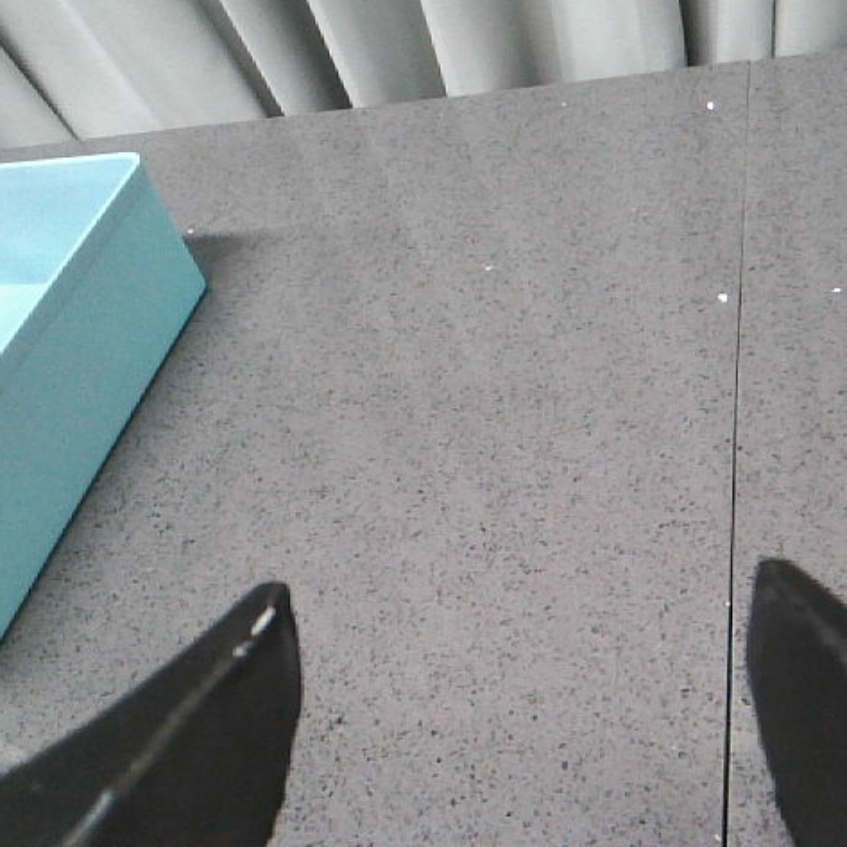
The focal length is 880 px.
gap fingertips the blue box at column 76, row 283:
44.6 centimeters
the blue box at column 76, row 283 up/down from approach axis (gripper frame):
4.1 centimeters down
